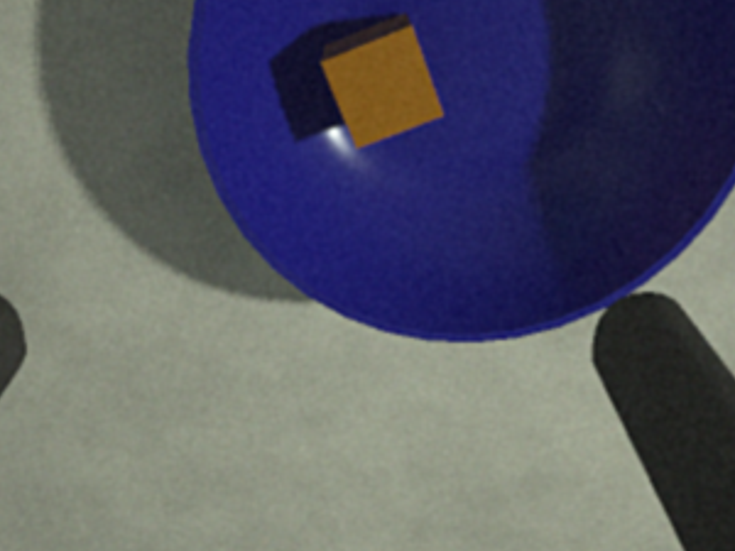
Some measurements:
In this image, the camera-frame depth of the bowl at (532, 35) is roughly 23.0 cm.
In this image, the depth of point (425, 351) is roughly 28.2 cm.
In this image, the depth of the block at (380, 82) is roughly 20.9 cm.
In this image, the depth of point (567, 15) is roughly 22.8 cm.
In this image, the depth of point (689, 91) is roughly 21.7 cm.
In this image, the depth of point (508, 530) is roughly 31.9 cm.
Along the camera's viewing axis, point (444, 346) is 28.1 cm out.
